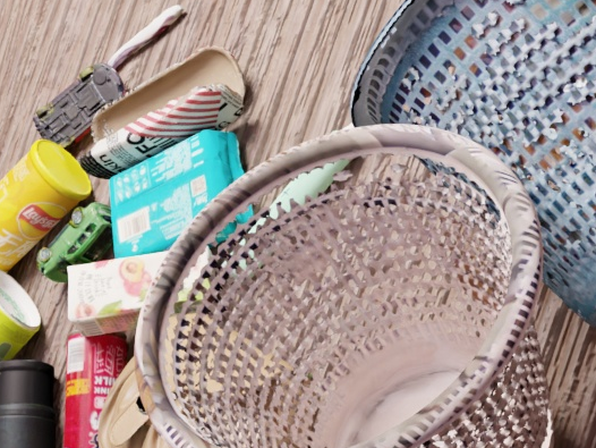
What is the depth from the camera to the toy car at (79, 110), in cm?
101.1
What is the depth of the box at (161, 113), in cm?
92.1
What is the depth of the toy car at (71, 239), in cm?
96.5
